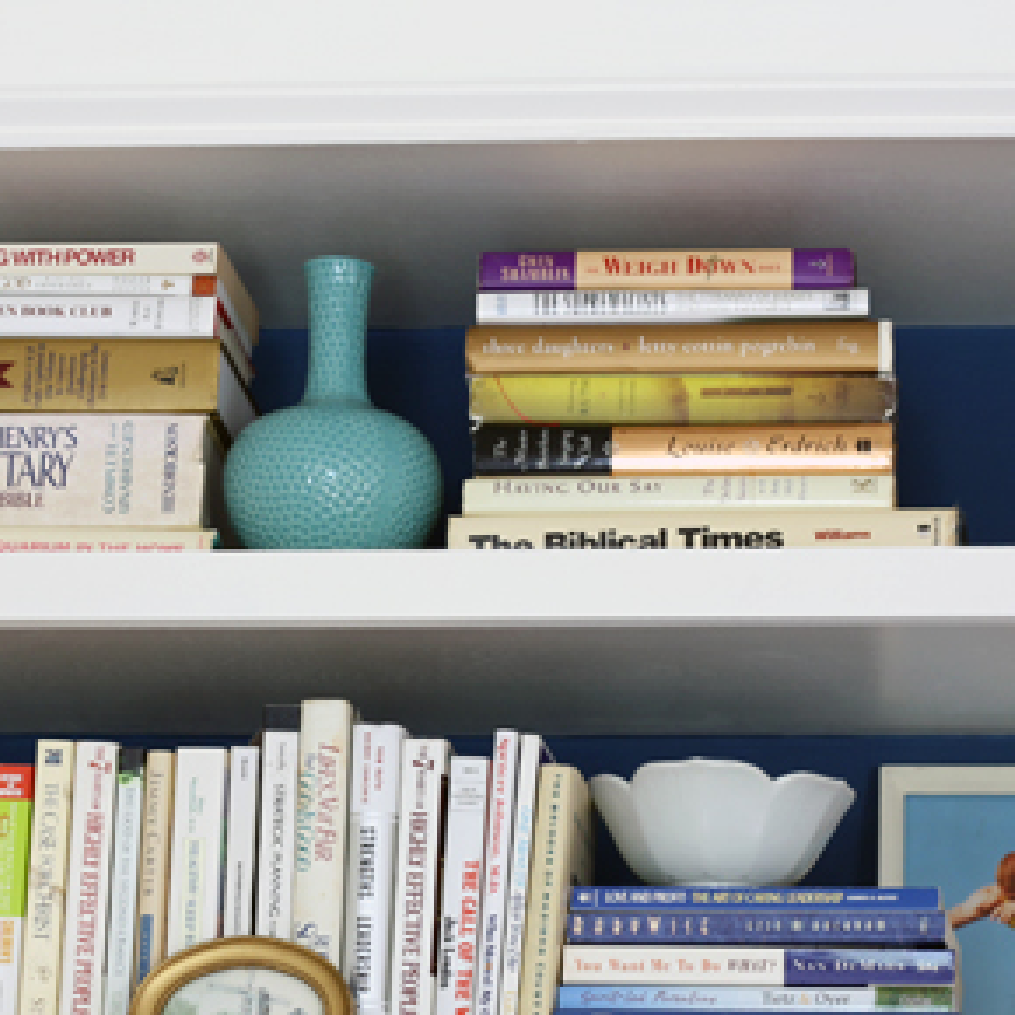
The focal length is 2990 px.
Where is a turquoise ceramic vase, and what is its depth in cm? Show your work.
Location: (334, 446)
Endpoints: (330, 547), (341, 260)
Apparent size = sqrt((341 - 330)^2 + (547 - 260)^2) = 287 px
Actual size: about 16.3 cm
Depth = focal length * actual size / apparent size = 2990 * 16.3 / 287 = 169.8 cm
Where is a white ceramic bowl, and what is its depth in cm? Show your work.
Location: (719, 820)
Endpoints: (600, 810), (838, 824)
Apparent size = sqrt((838 - 600)^2 + (824 - 810)^2) = 238 px
Actual size: about 13.3 cm
Depth = focal length * actual size / apparent size = 2990 * 13.3 / 238 = 167.1 cm
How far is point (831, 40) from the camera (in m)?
1.658
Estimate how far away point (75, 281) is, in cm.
172.0
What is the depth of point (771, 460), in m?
1.658
